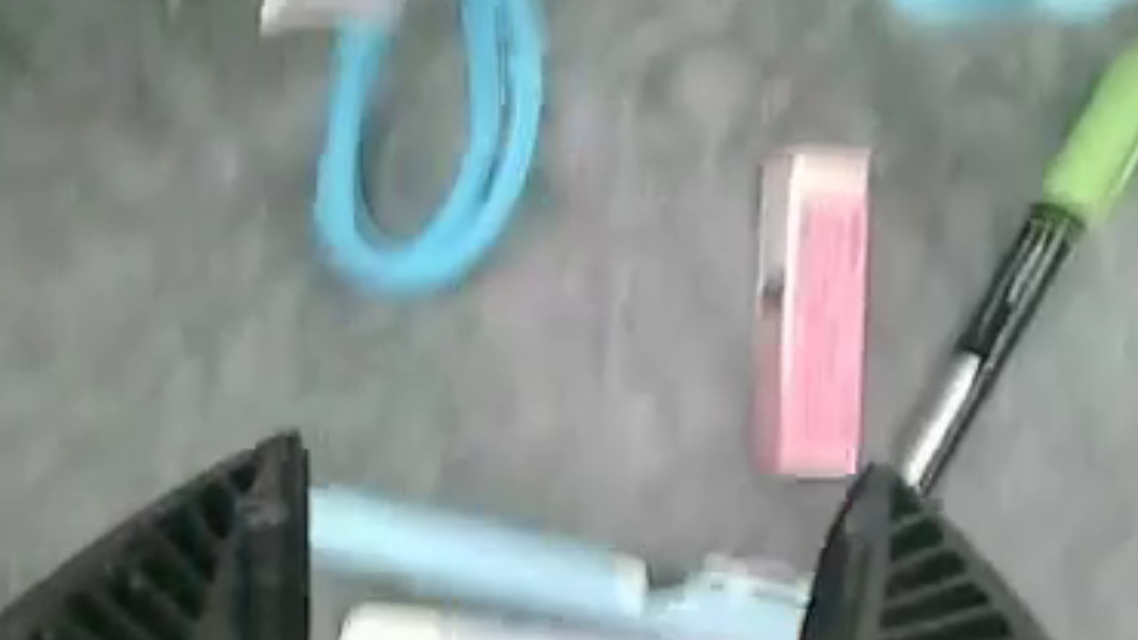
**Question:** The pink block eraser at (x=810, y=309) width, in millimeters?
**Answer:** 20 mm.

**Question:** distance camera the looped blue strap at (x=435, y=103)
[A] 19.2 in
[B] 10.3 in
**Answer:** [B] 10.3 in

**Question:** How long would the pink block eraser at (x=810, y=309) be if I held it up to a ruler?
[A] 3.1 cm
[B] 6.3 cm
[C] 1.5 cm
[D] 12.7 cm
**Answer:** [B] 6.3 cm

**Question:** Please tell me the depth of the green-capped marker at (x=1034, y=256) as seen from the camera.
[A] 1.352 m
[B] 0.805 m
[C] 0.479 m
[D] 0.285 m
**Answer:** [D] 0.285 m

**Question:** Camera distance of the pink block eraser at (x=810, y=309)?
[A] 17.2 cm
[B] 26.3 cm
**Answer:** [B] 26.3 cm

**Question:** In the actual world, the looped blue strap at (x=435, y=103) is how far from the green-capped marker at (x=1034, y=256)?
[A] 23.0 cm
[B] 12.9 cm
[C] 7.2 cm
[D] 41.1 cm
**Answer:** [B] 12.9 cm

